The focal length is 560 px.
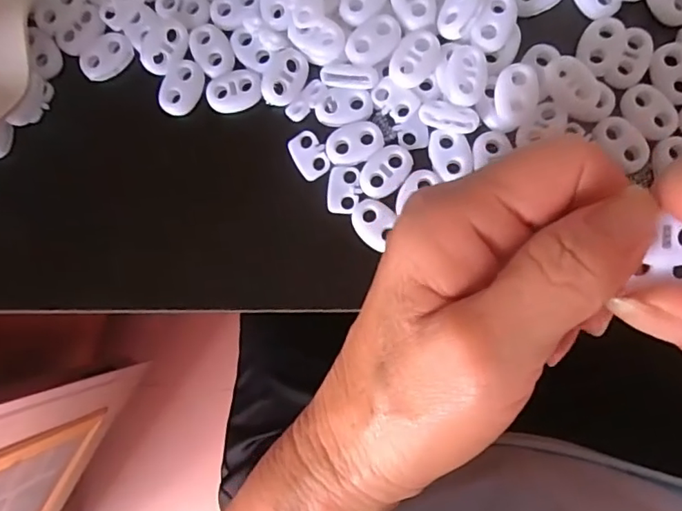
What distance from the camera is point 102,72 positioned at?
9.03 inches

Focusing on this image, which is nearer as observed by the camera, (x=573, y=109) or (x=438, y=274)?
(x=438, y=274)

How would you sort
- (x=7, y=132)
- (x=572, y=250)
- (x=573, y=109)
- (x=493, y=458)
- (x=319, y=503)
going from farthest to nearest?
(x=493, y=458) > (x=7, y=132) > (x=573, y=109) > (x=319, y=503) > (x=572, y=250)

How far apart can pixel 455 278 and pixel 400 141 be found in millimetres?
93

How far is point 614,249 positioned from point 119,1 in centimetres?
20.8

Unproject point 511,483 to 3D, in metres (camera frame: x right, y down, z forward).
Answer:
(0.082, 0.110, 0.267)

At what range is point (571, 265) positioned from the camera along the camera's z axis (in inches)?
4.89

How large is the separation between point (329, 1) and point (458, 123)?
68mm

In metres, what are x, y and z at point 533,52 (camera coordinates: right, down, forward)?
(0.073, -0.077, 0.211)

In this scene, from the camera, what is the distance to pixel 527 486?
0.871 feet

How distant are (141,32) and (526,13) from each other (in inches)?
6.03

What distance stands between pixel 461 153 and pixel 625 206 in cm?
8.2

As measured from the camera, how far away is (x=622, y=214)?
0.14 m

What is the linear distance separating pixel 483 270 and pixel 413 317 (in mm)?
21

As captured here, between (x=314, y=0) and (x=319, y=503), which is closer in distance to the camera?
(x=319, y=503)

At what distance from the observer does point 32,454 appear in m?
0.69

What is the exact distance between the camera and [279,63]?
0.22m

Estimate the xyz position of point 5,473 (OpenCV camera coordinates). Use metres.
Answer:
(-0.397, 0.258, 0.661)

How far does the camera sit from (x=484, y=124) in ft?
0.70

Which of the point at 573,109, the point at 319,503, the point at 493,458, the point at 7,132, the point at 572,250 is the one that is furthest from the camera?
the point at 493,458

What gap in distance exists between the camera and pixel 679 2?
0.21m

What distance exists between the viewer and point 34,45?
22.9 cm

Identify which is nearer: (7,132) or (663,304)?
(663,304)
